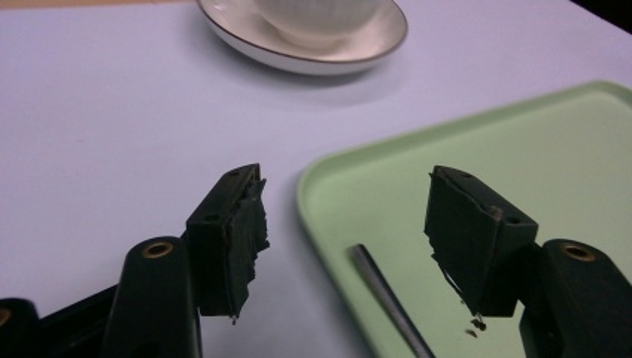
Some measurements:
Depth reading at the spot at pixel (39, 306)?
13 centimetres

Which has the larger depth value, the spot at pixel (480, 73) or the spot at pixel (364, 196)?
the spot at pixel (480, 73)

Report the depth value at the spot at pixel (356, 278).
16 centimetres

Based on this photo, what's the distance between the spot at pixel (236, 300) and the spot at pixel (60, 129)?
19 centimetres

